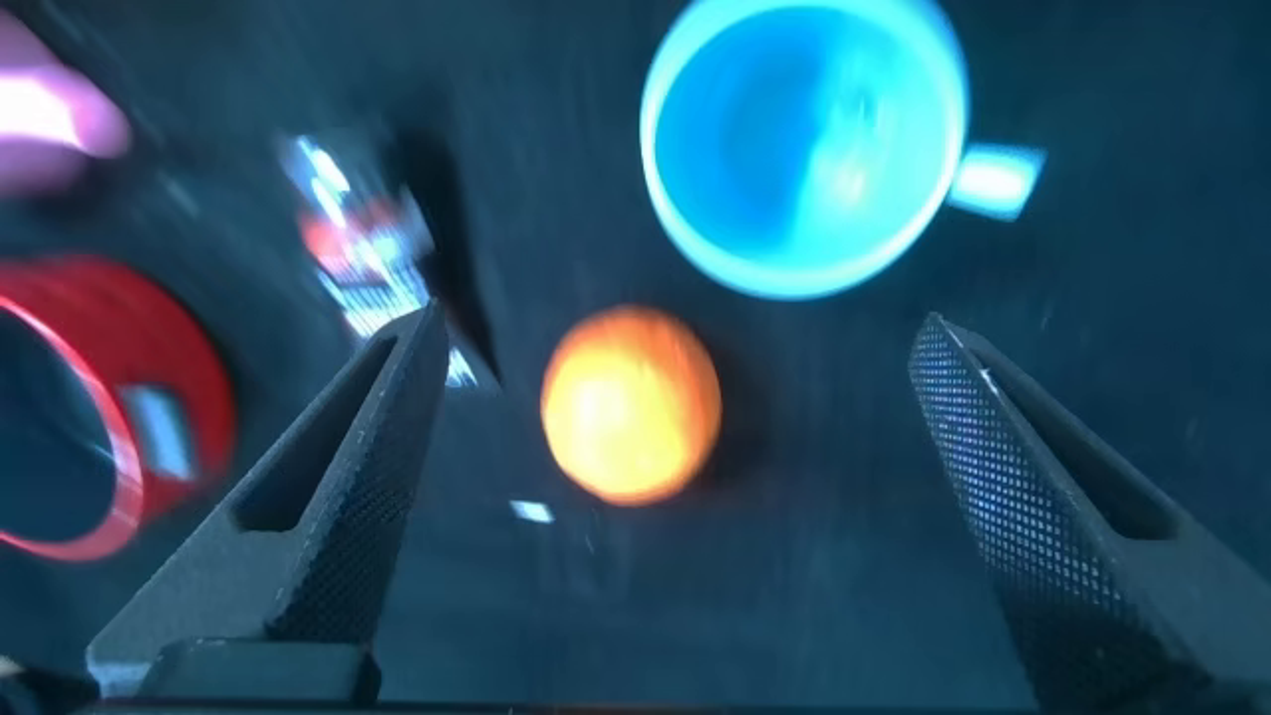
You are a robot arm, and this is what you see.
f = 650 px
camera to the orange distance pls
In inches, please.
Answer:
9.1
Test: the orange width greater than 1 inch? (Y/N)
Answer:
Y
What depth does the camera see the mug at, in inches?
Answer:
9.7
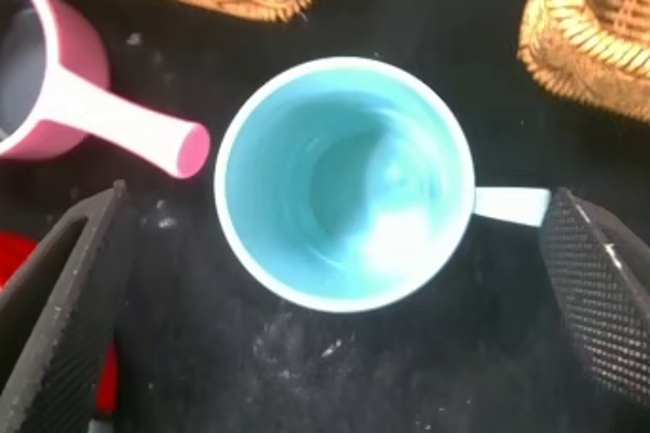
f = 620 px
camera to the cup distance pls
In inches, please.
Answer:
11.0
Test: the cup width greater than 1.2 inches? (Y/N)
Answer:
Y
